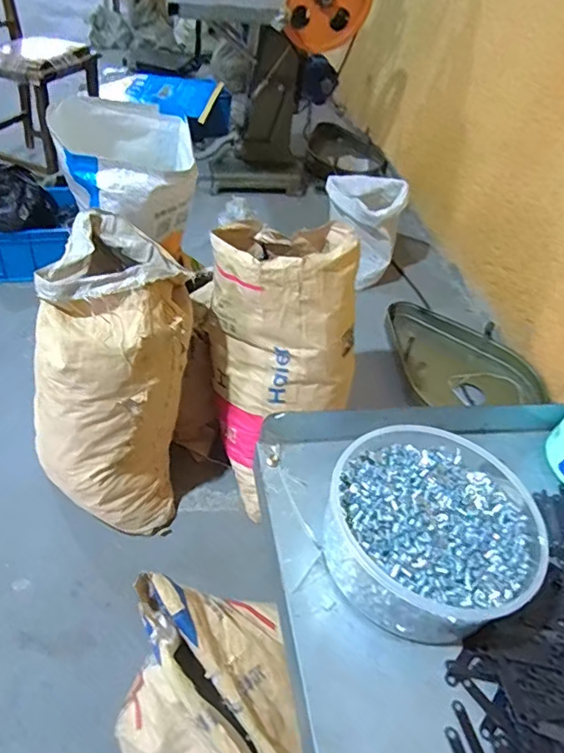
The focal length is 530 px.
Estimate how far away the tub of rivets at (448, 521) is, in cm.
40.2
